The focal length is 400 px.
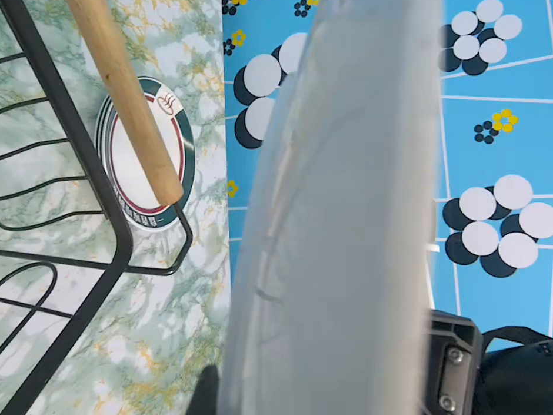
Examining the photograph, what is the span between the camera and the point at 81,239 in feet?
1.366

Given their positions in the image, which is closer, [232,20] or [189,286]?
[189,286]

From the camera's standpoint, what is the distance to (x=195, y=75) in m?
0.625

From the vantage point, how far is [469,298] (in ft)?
2.124

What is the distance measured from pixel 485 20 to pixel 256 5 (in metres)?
0.394

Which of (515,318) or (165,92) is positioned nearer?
(165,92)

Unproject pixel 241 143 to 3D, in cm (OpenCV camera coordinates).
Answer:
(-7.0, -12.1, 76.5)

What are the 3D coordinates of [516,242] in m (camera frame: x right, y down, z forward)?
(0.343, 0.043, 0.619)

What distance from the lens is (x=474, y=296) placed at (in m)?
0.645

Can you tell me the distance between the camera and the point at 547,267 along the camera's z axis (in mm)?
608

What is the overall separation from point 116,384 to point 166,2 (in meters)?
0.484

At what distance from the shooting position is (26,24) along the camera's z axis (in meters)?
0.195

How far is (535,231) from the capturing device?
0.610 metres

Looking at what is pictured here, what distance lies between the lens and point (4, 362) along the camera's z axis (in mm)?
340

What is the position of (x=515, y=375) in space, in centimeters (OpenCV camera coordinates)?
(14.7, 9.7, 27.8)

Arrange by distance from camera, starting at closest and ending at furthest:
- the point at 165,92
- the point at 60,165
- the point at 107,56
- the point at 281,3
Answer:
1. the point at 107,56
2. the point at 60,165
3. the point at 165,92
4. the point at 281,3

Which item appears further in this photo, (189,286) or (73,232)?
(189,286)

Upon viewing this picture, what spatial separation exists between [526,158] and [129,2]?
593 millimetres

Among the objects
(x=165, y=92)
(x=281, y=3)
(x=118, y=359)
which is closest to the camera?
(x=118, y=359)

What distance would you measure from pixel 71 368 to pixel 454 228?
554 millimetres

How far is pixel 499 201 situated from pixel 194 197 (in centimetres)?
45.6

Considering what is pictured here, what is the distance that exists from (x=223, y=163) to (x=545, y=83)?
50.1cm

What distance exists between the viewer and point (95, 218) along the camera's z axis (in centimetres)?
43.4
